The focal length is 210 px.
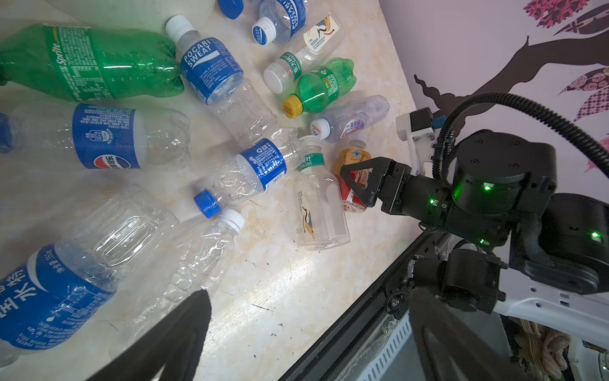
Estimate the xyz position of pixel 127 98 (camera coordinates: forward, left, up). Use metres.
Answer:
(0.247, 0.211, 0.090)

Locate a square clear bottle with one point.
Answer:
(321,204)

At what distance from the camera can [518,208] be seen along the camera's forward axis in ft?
0.649

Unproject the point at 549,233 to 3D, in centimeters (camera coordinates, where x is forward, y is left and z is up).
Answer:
(20.3, -23.1, -4.7)

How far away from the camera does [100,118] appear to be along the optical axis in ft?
0.622

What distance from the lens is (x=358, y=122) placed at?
1.236 ft

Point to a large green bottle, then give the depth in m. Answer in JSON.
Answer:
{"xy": [92, 63], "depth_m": 0.193}

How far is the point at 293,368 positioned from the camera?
0.985 feet

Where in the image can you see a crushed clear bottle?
(197,257)

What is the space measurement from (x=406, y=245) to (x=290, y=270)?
0.288 metres

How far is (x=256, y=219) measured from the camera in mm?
307

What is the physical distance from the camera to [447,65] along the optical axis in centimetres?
55.8

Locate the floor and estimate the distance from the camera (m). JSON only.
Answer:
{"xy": [279, 286], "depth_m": 0.309}

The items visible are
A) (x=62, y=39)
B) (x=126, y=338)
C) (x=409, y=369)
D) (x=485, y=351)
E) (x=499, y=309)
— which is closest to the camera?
(x=485, y=351)

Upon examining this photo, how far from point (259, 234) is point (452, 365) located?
261 mm

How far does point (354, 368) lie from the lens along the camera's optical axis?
0.345 meters

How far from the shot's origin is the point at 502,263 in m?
0.331

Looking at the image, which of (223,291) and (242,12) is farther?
(242,12)

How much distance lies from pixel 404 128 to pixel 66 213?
1.329 feet

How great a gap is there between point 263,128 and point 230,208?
104 mm

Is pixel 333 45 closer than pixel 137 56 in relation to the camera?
No
